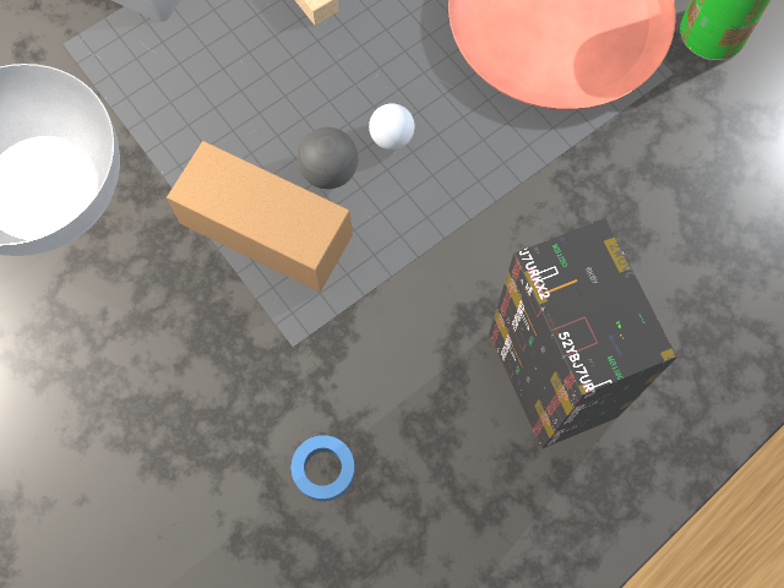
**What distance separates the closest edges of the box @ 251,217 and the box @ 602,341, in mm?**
around 153 millimeters

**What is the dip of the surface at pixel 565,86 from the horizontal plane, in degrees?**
around 0°

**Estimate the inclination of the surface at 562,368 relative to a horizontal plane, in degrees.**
around 89°

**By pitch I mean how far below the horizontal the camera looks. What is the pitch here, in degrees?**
around 71°

